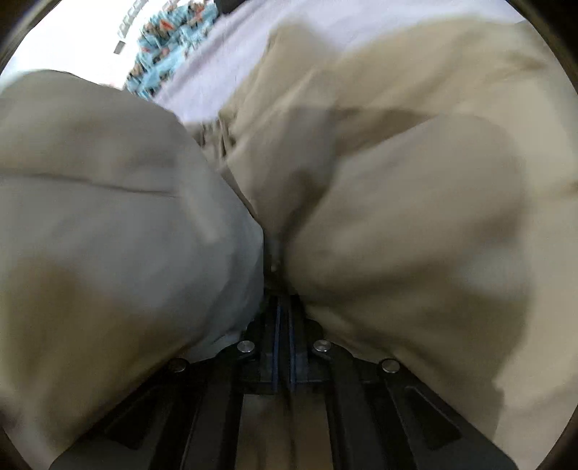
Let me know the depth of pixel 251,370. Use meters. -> around 0.07 m
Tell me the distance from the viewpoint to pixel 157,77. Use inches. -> around 14 in
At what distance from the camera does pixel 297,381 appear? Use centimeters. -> around 7 cm
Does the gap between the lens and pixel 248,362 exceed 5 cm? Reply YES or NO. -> YES
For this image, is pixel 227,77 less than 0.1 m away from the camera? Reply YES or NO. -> NO
